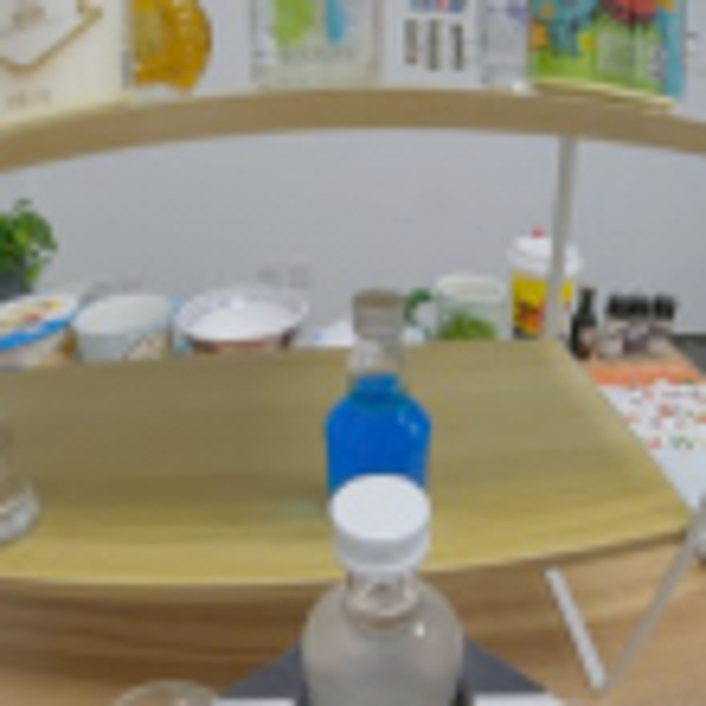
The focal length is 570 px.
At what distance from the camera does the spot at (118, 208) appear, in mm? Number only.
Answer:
1887
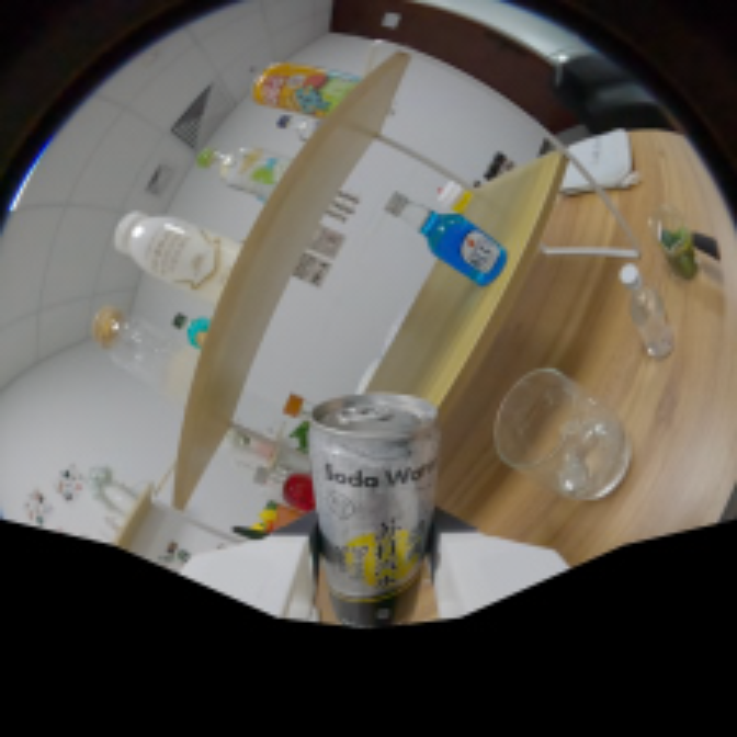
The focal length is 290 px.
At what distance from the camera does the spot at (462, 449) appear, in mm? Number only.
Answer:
397
